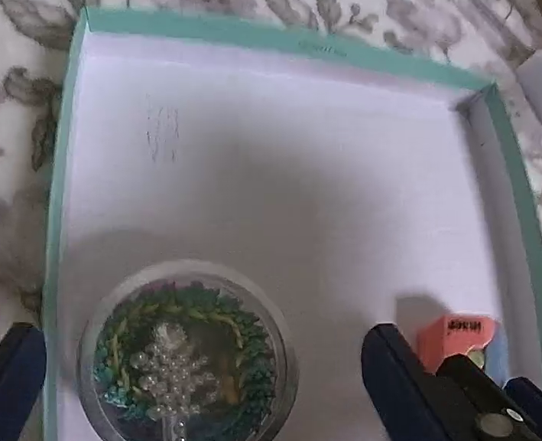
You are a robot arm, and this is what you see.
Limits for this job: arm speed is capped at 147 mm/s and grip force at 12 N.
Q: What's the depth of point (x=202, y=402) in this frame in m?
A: 0.140 meters
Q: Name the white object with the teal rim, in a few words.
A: an open box or tray
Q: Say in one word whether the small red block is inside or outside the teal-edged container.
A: inside
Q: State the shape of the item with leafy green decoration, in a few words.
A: round, like a disc
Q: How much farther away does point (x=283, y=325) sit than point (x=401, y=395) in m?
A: 0.058 meters
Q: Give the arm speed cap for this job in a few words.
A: 147 mm/s
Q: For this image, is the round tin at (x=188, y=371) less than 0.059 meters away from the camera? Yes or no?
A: No
